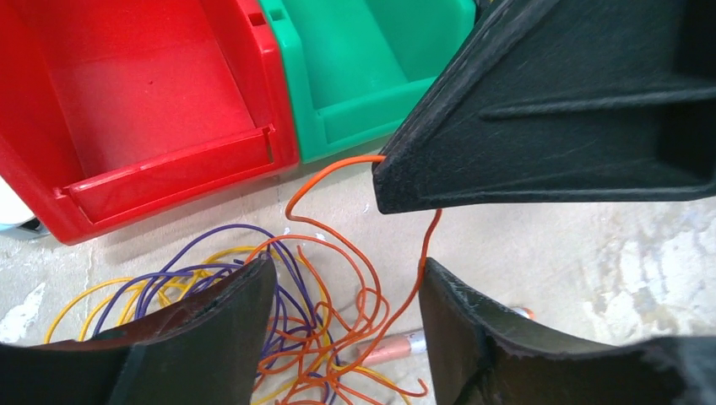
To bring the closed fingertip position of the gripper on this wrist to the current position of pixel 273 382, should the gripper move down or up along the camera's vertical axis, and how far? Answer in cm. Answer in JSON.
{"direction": "down", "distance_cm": 7.2}

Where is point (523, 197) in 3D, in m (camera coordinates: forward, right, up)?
(0.094, 0.042, 0.002)

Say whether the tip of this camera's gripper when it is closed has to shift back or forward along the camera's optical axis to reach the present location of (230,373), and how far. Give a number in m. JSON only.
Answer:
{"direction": "back", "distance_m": 0.048}

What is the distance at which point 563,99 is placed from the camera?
8.5 cm

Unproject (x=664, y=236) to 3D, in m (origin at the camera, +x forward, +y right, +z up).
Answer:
(0.311, 0.262, -0.027)

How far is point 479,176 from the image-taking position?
0.095 meters

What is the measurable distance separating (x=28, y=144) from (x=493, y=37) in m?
0.184

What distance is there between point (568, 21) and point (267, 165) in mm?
154

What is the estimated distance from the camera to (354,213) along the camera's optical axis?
24.0 cm

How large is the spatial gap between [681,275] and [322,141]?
323 mm

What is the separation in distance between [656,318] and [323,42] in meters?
0.336

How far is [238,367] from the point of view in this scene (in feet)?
0.351

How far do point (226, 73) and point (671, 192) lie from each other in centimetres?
24.1

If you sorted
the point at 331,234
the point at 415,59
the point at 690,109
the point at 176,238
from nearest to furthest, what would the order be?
the point at 690,109 → the point at 176,238 → the point at 331,234 → the point at 415,59

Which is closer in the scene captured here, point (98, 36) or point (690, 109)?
point (690, 109)

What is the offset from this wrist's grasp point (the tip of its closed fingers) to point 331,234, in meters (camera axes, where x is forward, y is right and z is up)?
(0.083, -0.013, 0.007)

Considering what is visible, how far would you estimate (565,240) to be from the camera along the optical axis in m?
0.281

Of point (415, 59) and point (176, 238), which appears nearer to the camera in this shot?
point (176, 238)

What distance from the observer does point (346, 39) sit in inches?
10.76

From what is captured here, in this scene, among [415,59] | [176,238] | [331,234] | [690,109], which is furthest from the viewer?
[415,59]

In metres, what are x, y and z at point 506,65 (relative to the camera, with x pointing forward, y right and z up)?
(0.084, 0.033, 0.033)

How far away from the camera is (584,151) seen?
0.296 ft

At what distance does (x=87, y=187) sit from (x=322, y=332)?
13.9 centimetres

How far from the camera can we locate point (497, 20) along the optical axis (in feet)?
0.271

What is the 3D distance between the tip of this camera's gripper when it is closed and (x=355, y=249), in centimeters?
8.3

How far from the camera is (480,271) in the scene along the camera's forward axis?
0.253 metres

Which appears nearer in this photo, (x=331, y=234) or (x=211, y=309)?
(x=211, y=309)
